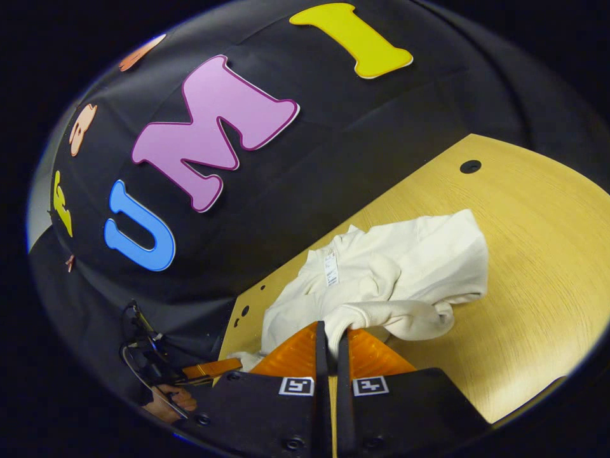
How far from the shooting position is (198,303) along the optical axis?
75.3cm

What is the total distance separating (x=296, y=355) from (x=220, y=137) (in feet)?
1.517

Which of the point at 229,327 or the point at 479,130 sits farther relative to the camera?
the point at 229,327

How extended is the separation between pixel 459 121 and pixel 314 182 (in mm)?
463

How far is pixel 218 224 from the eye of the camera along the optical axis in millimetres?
533

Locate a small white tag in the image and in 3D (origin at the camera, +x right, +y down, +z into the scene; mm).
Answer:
(332, 270), at (60, 105, 451)

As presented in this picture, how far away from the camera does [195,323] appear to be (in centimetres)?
74.7

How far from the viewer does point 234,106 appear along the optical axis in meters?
0.346

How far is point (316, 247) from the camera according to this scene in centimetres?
60.4

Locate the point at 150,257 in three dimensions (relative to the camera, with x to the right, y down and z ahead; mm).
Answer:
(-531, 104, 545)

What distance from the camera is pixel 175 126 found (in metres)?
0.344

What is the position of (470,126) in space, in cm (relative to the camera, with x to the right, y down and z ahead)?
(46.5, -34.6, 37.3)

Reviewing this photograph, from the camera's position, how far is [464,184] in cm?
32.3

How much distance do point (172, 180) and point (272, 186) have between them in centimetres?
26.2

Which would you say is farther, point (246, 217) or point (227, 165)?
point (246, 217)

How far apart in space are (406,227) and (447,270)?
0.505 ft

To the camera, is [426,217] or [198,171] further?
[198,171]

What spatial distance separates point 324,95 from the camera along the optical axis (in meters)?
0.349

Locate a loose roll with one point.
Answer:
(417, 315)
